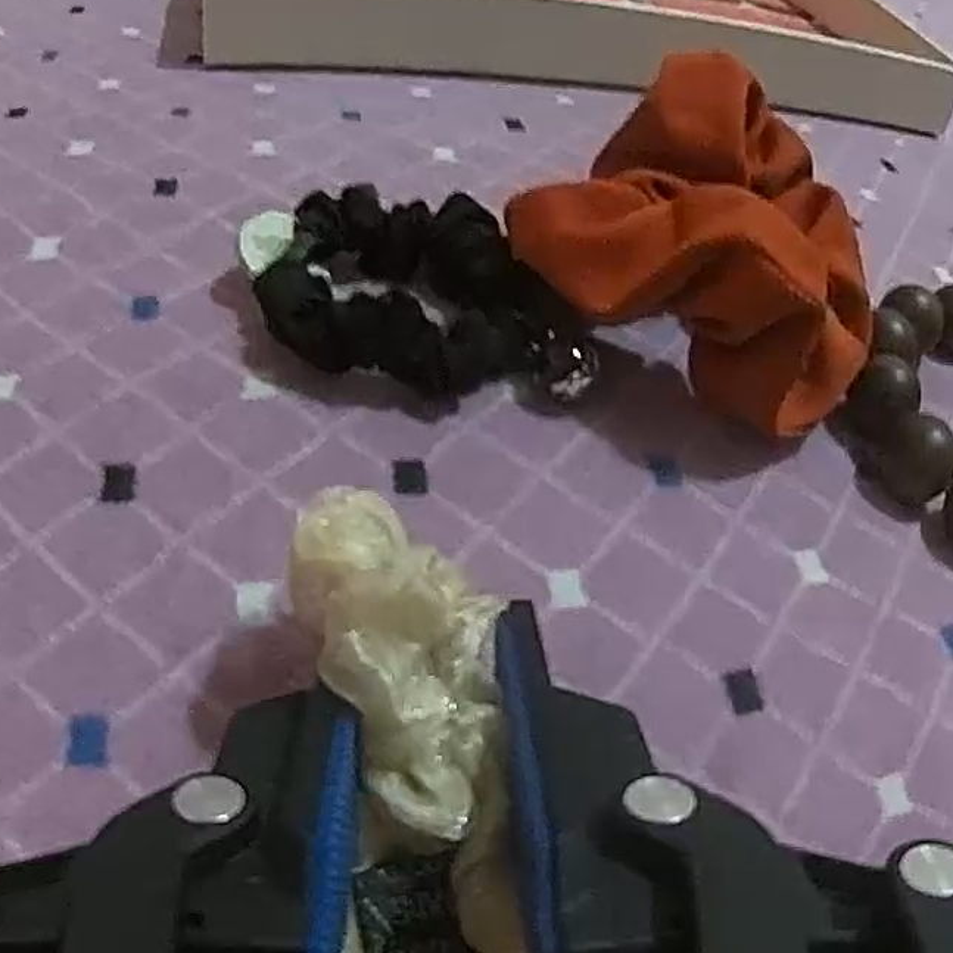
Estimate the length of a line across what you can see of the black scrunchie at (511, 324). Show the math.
Actual size ≈ 6.7 cm
Edges: (253, 281), (568, 306)
Apparent size = √((568 - 253)² + (306 - 281)²) = 316 px
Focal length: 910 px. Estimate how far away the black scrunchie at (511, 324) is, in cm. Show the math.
Distance = focal length × actual size / apparent size = 910 × 6.7 / 316 = 19.3 cm
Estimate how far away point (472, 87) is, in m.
0.315
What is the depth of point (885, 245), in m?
0.272
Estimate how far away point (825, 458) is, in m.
0.193
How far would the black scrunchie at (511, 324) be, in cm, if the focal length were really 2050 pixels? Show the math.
Distance = focal length × actual size / apparent size = 2050 × 6.7 / 316 = 43.5 cm
